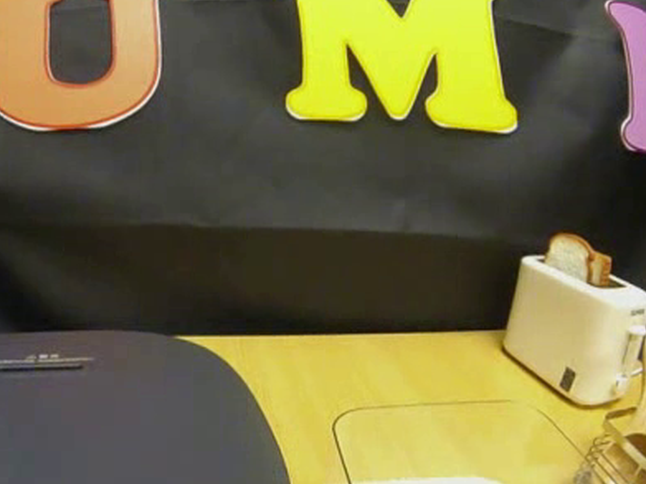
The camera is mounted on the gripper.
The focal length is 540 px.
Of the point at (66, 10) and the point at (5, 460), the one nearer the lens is the point at (5, 460).
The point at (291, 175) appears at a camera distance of 0.68 m.
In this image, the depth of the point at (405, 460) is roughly 0.42 m.
